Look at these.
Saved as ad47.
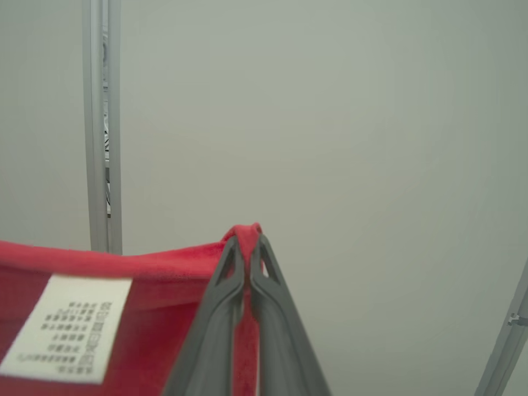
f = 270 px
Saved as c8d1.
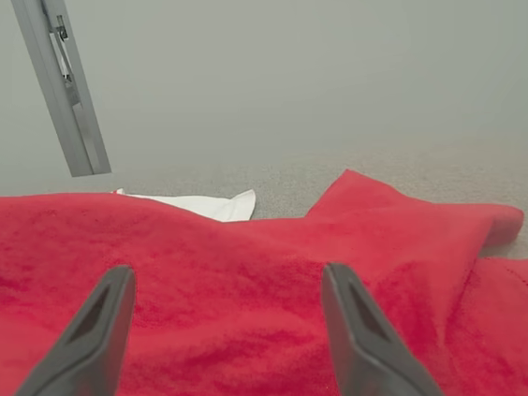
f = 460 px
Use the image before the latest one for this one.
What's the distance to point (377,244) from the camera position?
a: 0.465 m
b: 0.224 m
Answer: a
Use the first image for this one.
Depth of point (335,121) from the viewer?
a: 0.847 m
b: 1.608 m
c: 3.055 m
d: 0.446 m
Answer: d
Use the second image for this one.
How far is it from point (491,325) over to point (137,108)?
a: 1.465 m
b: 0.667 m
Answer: b
